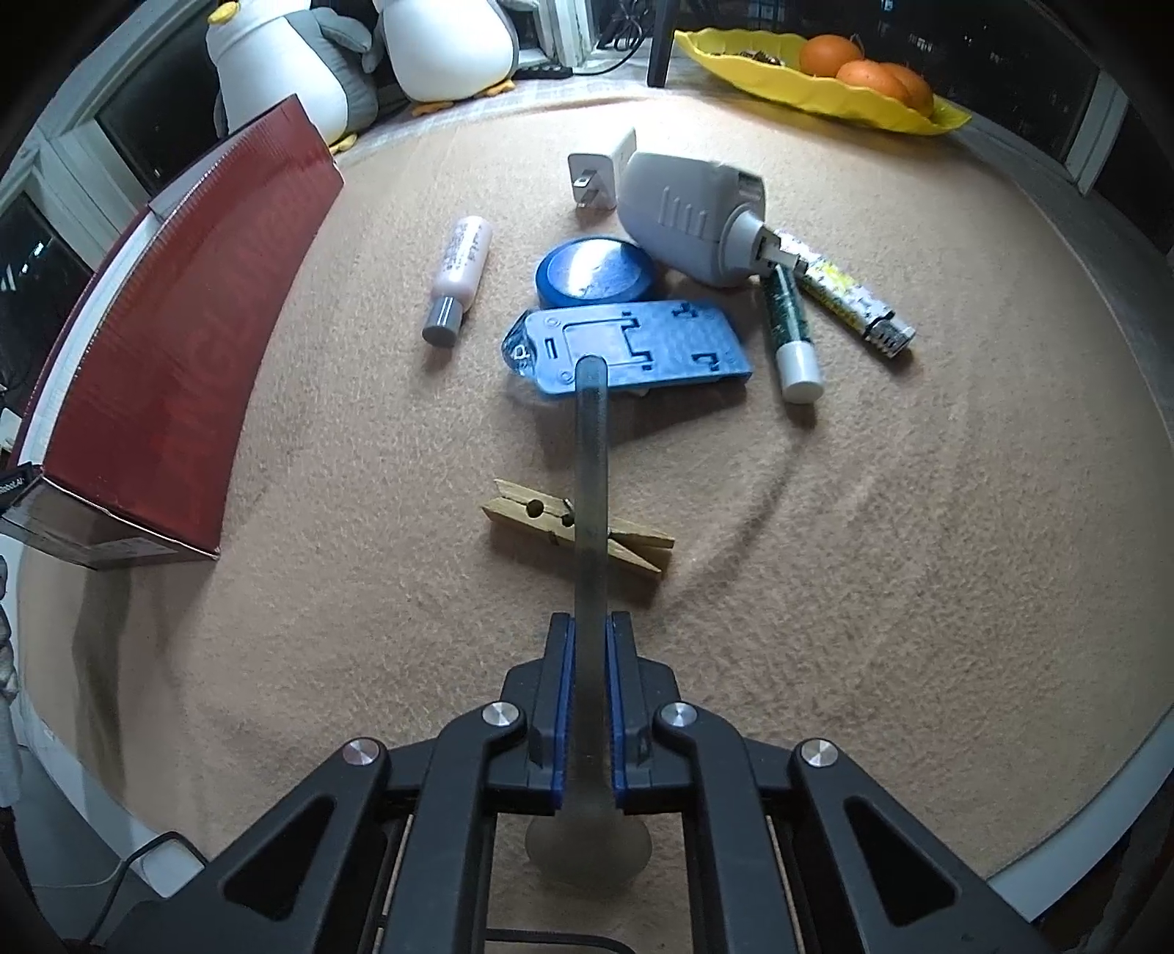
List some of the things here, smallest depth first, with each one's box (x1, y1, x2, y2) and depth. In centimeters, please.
white plug adapter: [619, 152, 797, 288]; 13.7 cm
wooden clothespin: [482, 478, 675, 578]; 13.7 cm
green tube with white cap: [764, 264, 824, 404]; 14.5 cm
blue plastic box cutter: [502, 301, 752, 397]; 14.9 cm
blue round container: [535, 236, 657, 309]; 16.7 cm
small pink bottle: [423, 216, 492, 348]; 17.0 cm
white plug adapter: [568, 127, 637, 210]; 18.2 cm

